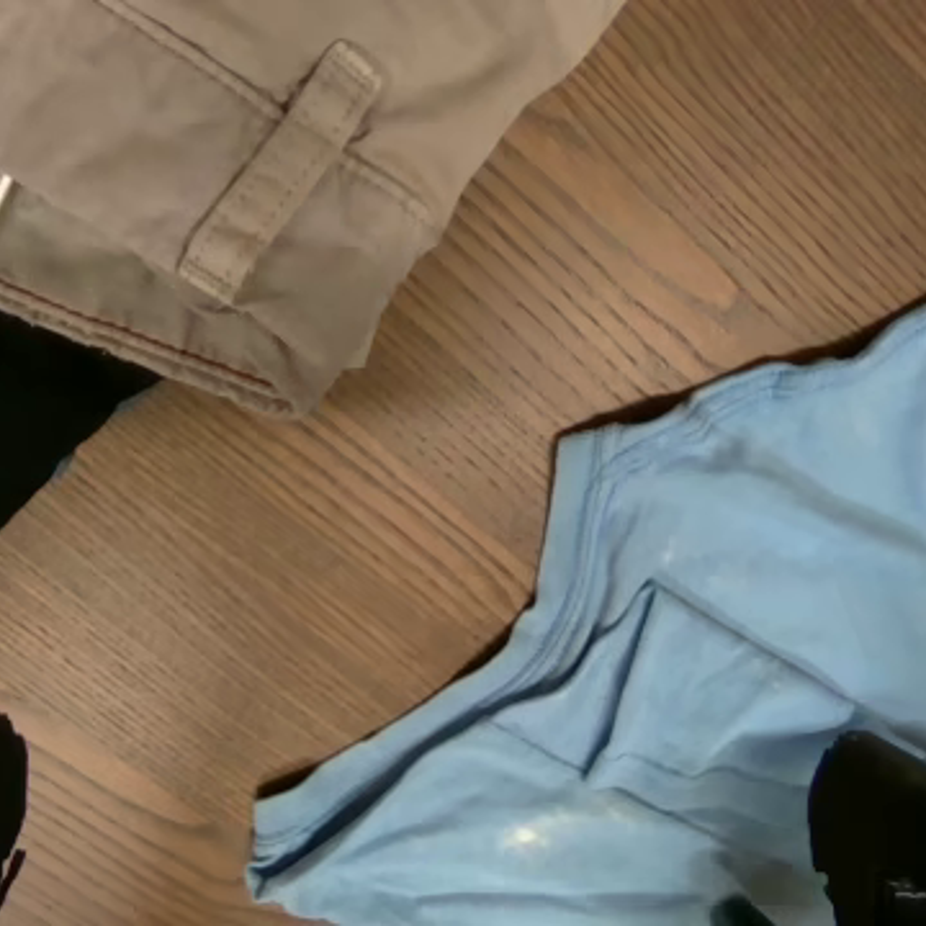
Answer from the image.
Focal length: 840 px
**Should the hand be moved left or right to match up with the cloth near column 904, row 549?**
right

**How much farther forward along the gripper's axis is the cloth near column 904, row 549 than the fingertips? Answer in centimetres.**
19.9 cm

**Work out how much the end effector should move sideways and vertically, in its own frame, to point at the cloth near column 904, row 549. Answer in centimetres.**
right 18.2 cm and down 9.5 cm

